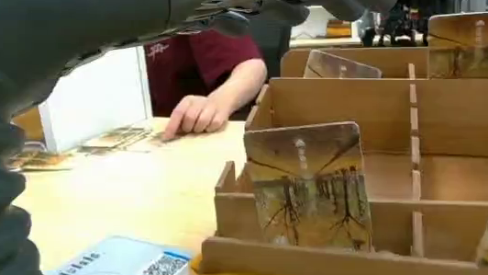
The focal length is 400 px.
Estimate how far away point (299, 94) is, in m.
0.272
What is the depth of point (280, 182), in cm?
18.3
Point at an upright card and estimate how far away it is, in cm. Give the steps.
Location: (309, 186)
Edges: (255, 196), (364, 184)
Apparent size = √((364 - 255)² + (196 - 184)²) = 110 px
True size ≈ 5.1 cm
Distance from the camera = focal length · true size / apparent size = 400 · 5.1 / 110 = 18.5 cm
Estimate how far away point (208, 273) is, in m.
0.178
